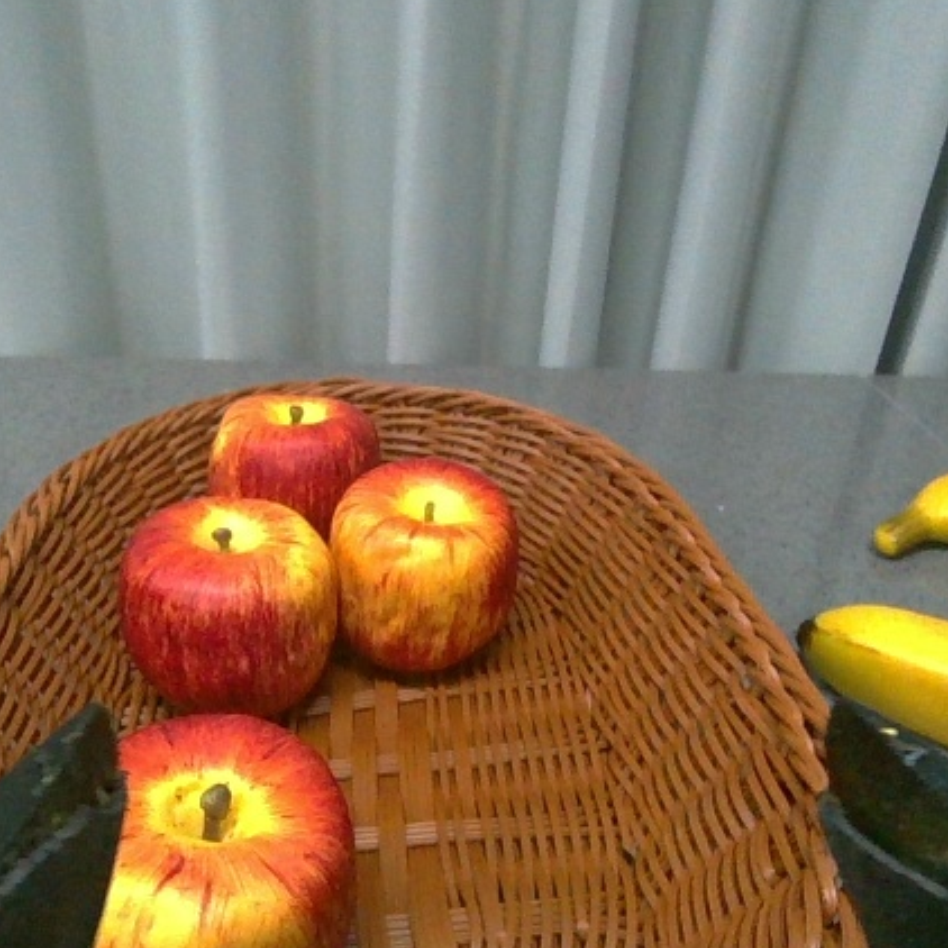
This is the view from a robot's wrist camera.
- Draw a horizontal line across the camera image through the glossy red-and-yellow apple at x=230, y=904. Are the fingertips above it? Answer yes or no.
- Yes.
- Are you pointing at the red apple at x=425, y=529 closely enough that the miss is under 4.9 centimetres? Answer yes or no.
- no
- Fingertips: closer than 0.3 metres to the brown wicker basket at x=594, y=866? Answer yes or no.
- yes
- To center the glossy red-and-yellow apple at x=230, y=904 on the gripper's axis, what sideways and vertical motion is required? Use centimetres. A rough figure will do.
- Move 4 centimetres left and 8 centimetres down.
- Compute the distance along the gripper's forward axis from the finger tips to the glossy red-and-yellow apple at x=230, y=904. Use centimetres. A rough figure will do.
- Approx. 3 centimetres.
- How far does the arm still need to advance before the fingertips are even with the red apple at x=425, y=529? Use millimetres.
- I'd say 175 millimetres.
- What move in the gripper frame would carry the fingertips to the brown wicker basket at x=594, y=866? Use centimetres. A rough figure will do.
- You'd move 5 centimetres right, 14 centimetres down and 9 centimetres forward.
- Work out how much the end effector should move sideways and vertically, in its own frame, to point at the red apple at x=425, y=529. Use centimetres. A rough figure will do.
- To line the gripper up with the red apple at x=425, y=529 in its own frame, it should move 1 centimetre right and 8 centimetres down.
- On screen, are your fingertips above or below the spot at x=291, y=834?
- The fingertips appear above the spot at x=291, y=834 in the frame.
